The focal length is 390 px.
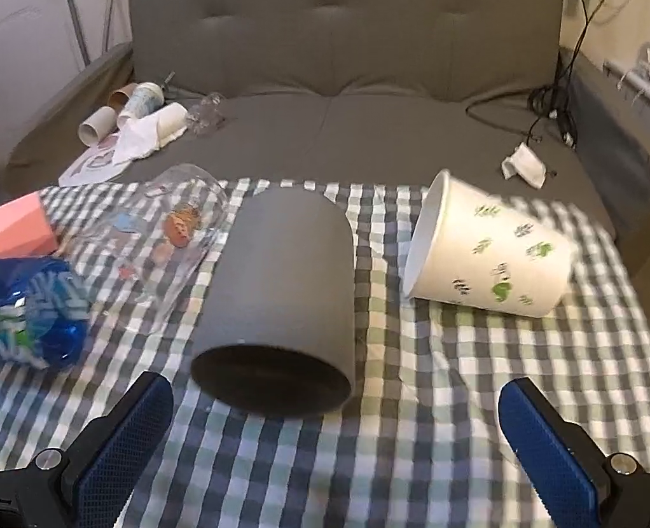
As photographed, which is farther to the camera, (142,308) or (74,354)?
(142,308)

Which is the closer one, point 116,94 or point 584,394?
point 584,394

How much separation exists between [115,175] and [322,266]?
2.427 ft

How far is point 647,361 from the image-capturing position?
7.16 inches

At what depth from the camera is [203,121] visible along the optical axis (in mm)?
820

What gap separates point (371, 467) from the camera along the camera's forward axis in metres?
0.16

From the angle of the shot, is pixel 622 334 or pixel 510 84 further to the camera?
pixel 510 84

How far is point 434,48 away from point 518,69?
22.2cm

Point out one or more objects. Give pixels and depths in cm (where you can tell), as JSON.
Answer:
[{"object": "clear glass cup", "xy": [166, 244]}, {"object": "checked table", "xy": [338, 505], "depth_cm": 15.3}, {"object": "grey cup", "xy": [284, 295], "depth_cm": 15.3}, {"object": "white leaf-print paper cup", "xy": [491, 254], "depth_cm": 17.9}]

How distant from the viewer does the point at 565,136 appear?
73.5 centimetres

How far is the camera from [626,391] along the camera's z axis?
17.2 centimetres

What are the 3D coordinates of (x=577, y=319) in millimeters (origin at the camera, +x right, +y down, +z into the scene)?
(160, 35, 211)

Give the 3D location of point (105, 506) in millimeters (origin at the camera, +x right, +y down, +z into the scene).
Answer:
(-47, 51, 62)

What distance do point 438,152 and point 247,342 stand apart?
677 millimetres

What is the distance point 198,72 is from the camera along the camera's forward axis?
0.94 metres

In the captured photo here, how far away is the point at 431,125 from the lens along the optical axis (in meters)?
0.79

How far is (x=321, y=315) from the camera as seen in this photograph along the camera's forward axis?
15.4 cm

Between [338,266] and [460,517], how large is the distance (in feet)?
0.42
